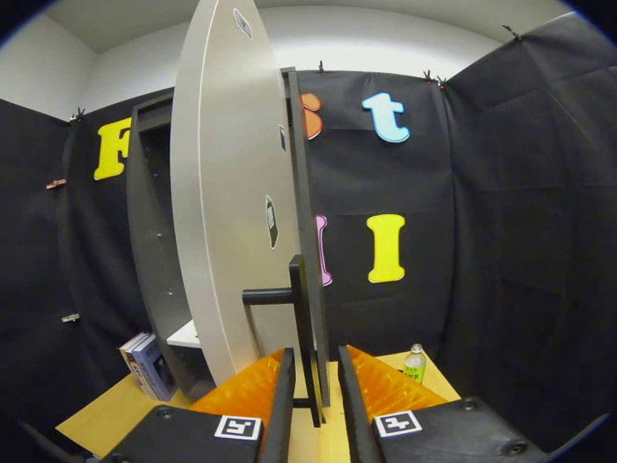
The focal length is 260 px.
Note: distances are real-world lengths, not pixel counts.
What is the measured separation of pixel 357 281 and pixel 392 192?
1.376 ft

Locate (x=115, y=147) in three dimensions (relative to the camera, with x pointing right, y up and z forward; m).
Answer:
(-0.812, 0.400, 0.810)

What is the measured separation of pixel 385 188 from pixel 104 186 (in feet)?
3.762

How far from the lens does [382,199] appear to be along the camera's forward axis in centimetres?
97.3

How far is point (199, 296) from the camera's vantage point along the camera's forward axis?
12.9 cm

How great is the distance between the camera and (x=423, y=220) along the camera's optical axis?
38.54 inches

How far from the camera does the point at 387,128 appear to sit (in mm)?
947

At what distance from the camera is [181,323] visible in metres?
0.581

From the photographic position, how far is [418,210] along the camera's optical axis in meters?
0.978

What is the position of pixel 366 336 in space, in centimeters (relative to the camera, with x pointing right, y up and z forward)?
(24.0, -50.6, 99.9)

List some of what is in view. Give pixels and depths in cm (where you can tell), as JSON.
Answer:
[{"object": "shoe cabinet door", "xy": [225, 202]}, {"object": "light wooden desk", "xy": [112, 421]}, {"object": "dark shoe cabinet", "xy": [156, 259], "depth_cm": 54.7}, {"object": "small green-labelled bottle", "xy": [414, 365]}]

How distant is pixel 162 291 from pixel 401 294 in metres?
0.870

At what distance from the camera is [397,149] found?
37.90 inches

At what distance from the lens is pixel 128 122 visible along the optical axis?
809 mm

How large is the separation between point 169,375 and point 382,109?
1.393m
